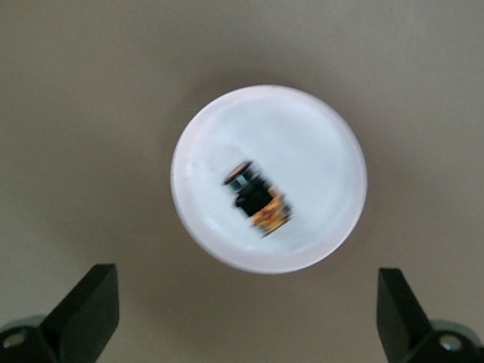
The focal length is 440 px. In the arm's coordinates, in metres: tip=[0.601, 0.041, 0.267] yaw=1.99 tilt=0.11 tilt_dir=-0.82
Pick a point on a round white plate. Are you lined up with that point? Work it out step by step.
Round white plate: pixel (302, 147)
Spot straight below the gripper: (295, 138)
Offset right in the image ≈ 0.007 m
Offset up in the image ≈ -0.009 m
Image right, in the arm's axes = (cos(yaw), sin(yaw)) = (cos(1.99), sin(1.99)) = (-0.407, 0.913)
Image up, in the arm's axes = (-sin(yaw), cos(yaw)) = (-0.913, -0.407)
Move = offset right × image right + offset up × image up = 0.007 × (-0.407, 0.913) + (-0.009) × (-0.913, -0.407) = (0.005, 0.010) m
Goal = tip + move = (0.601, 0.041) + (0.005, 0.010) = (0.606, 0.051) m
Length of the move = √(0.005² + 0.010²) = 0.011 m
Lined up (within 0.02 m)? 0.011 < 0.02, so yes
